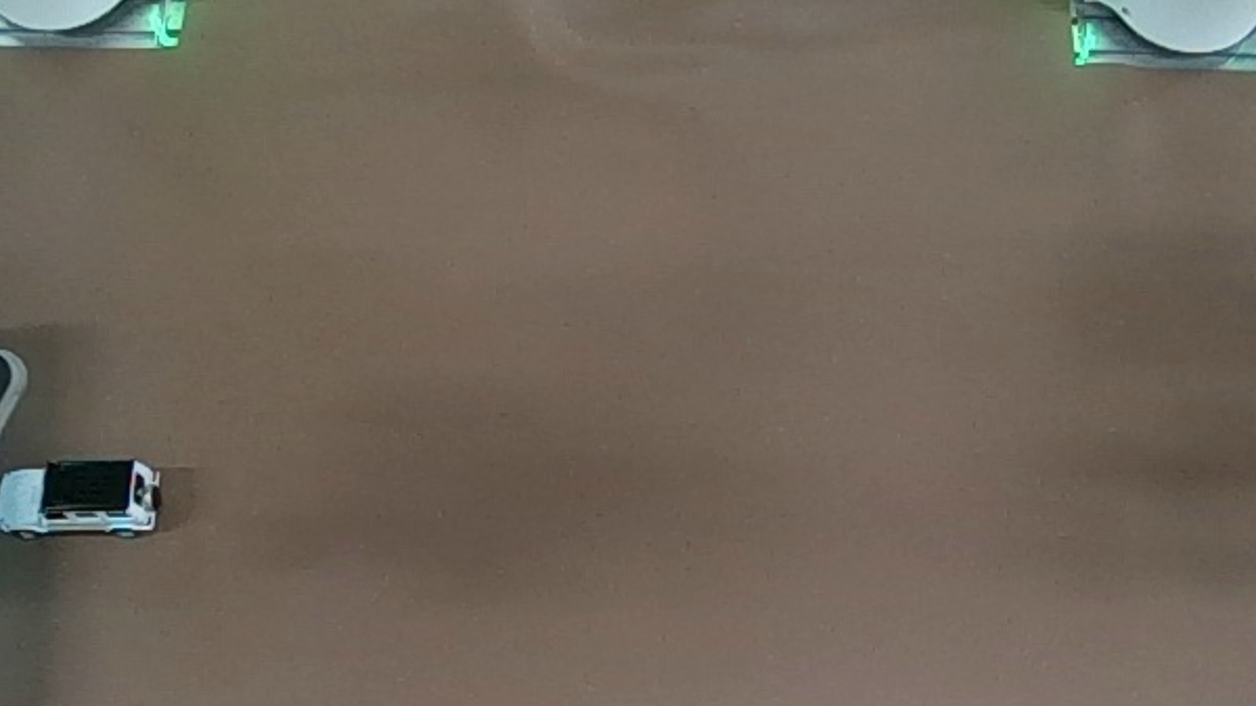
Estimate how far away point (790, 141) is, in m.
1.215
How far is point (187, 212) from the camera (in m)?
1.190
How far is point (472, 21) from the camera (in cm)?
124.2
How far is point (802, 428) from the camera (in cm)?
112.8
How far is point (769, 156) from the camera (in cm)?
121.1
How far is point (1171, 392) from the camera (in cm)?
113.8
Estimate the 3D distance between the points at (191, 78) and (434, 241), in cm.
27.8
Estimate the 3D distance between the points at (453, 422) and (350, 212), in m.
0.220
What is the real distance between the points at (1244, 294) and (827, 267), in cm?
35.6
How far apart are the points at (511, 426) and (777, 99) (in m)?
0.391
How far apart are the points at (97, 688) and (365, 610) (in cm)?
21.4
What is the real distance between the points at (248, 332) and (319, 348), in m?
0.064
